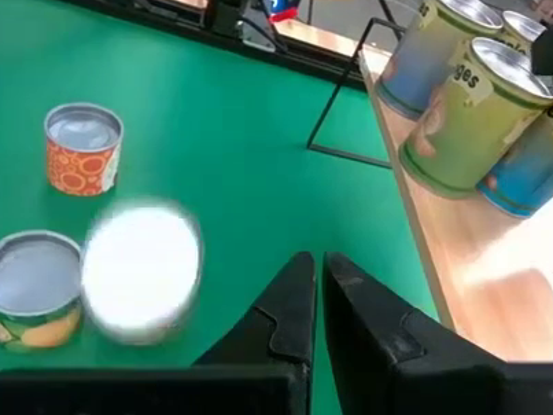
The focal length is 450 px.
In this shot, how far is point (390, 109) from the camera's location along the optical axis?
405 millimetres

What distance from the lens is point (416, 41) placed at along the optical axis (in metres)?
0.37

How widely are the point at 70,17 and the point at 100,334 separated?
47.2 centimetres

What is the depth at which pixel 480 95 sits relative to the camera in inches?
11.12

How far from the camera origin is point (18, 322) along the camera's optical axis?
0.27m

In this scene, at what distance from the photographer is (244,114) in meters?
0.58

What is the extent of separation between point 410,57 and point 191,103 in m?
0.29

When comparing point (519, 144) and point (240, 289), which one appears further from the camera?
point (240, 289)

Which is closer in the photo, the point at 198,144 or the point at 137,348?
the point at 137,348

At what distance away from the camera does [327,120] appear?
641mm

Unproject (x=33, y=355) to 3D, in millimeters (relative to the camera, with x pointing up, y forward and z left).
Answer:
(-100, 304, 164)

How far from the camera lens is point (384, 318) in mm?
72

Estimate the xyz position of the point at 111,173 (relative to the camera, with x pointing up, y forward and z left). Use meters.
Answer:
(0.031, 0.410, 0.150)

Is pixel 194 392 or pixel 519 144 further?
pixel 519 144

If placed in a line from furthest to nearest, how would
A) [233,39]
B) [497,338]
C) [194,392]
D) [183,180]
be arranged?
1. [233,39]
2. [183,180]
3. [497,338]
4. [194,392]

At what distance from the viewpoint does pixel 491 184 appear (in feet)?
1.15

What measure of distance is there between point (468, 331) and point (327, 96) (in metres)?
0.50

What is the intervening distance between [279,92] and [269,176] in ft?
0.62

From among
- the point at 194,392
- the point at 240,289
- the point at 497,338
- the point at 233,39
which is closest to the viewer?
the point at 194,392

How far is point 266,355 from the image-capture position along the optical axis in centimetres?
6.1

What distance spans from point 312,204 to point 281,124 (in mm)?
142

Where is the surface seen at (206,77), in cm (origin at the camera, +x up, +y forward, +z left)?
(17.8, 61.3, 9.6)

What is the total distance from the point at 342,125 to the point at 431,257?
15.39 inches
